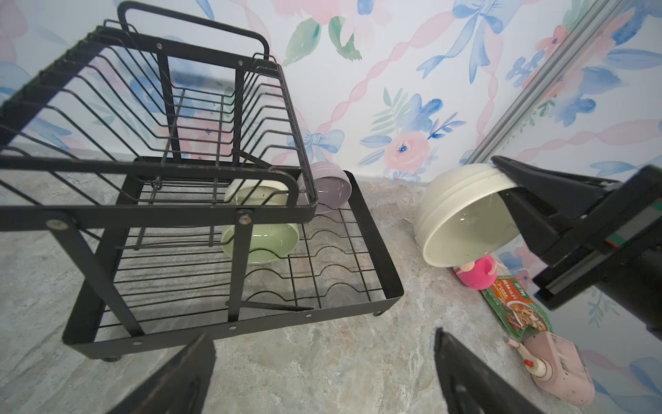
(1) I'm trying to aim at the dish rack at (x=139, y=222) — tell me the sideways and up/down shift. [inches]
Solution: Left: 4 inches, then up: 1 inch.
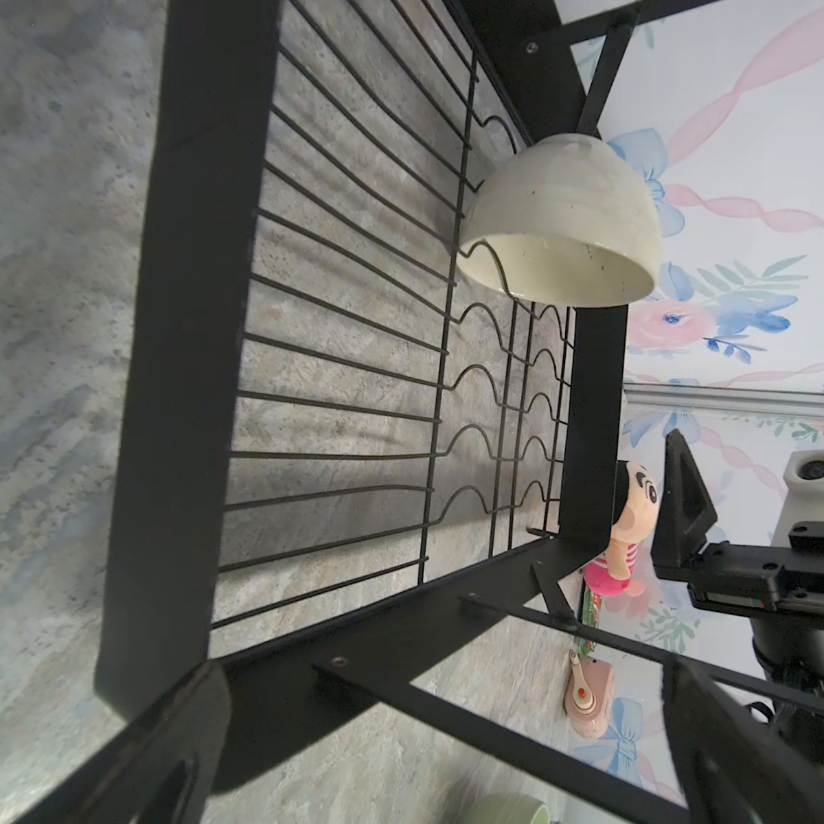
(2) I'm trying to aim at the dish rack at (x=390, y=173) — tell me the sideways and up/down shift. [inches]
Solution: Left: 1 inch, then up: 3 inches.
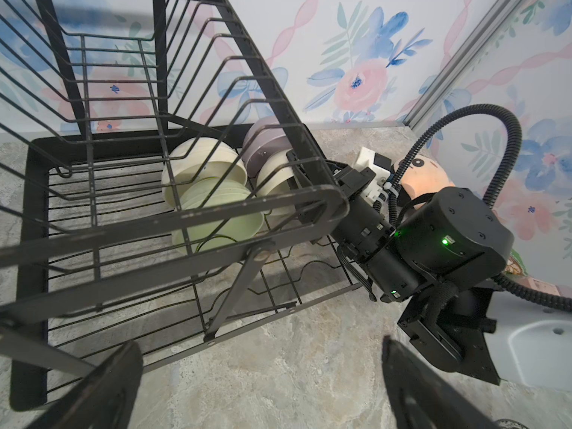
(3) I'm trying to aim at the dish rack at (x=109, y=285) — tell me the sideways and up/down shift. [inches]
Solution: Left: 2 inches, then up: 1 inch.
